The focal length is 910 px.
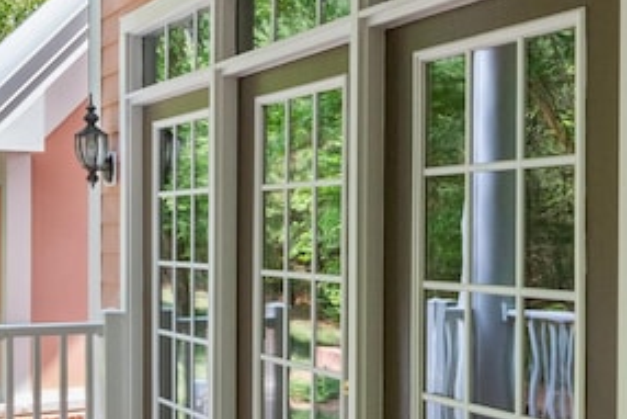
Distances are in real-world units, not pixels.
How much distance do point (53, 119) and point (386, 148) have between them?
4591 millimetres

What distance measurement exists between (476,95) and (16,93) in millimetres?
4779

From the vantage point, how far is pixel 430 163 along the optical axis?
105 inches

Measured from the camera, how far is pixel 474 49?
253 cm

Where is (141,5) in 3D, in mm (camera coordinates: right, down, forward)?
(-816, -964, 4306)

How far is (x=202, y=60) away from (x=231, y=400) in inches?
55.3

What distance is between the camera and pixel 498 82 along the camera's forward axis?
2.47 meters

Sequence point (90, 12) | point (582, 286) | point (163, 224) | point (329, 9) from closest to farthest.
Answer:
point (582, 286), point (329, 9), point (163, 224), point (90, 12)

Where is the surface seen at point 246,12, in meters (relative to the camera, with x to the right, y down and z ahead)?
(-0.27, -0.77, 3.61)

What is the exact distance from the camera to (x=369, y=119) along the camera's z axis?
9.18 ft

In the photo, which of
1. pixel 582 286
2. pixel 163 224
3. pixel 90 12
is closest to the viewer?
pixel 582 286

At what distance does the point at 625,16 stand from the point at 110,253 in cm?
306

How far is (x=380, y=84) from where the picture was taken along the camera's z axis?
9.26 ft

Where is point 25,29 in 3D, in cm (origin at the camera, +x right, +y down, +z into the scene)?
(-260, -163, 807)

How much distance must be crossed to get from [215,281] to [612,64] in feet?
6.04

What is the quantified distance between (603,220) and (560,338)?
1.03ft

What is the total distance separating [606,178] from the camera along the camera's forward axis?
2.15 metres

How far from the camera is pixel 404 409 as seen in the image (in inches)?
106

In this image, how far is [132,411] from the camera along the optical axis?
4.26 meters

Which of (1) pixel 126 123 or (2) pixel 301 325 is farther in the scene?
(1) pixel 126 123

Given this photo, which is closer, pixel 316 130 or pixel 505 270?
pixel 505 270

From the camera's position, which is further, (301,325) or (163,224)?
(163,224)

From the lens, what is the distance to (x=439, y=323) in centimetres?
261
